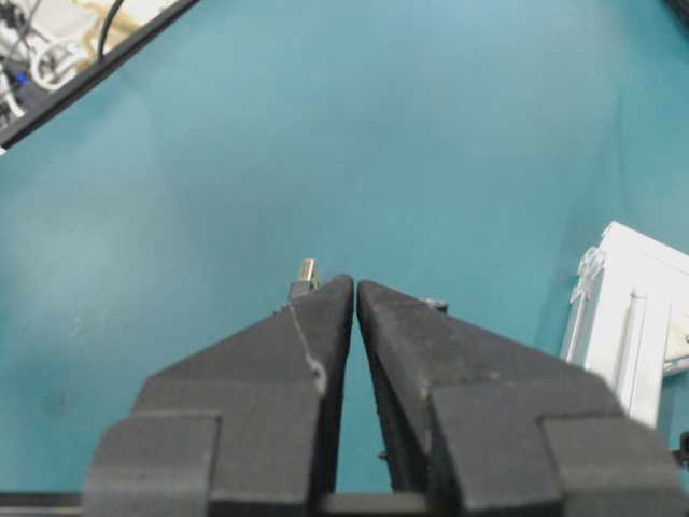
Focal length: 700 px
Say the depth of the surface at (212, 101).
13.3 inches
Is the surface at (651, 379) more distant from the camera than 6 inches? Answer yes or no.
yes
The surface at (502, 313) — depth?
11.4 inches
